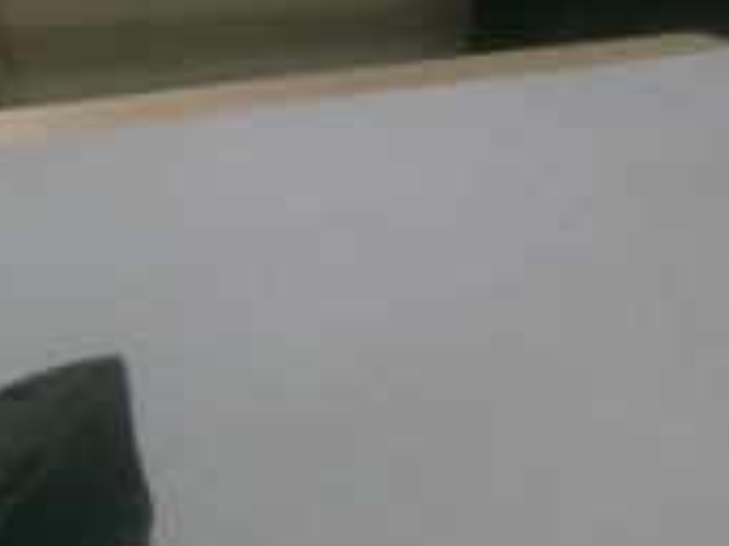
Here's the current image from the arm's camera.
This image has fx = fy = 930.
the surface at (x=121, y=108) → the surface at (x=513, y=522) length = 0.358m
camera range to the surface at (x=121, y=108) = 0.503m
the surface at (x=189, y=496) distance from lens = 0.223m
camera-to-surface at (x=253, y=526) distance = 0.215m
the surface at (x=513, y=522) camera distance = 0.217m
depth of the surface at (x=211, y=215) = 0.355m
larger camera distance the surface at (x=590, y=78) or the surface at (x=449, y=245) = The surface at (x=590, y=78)
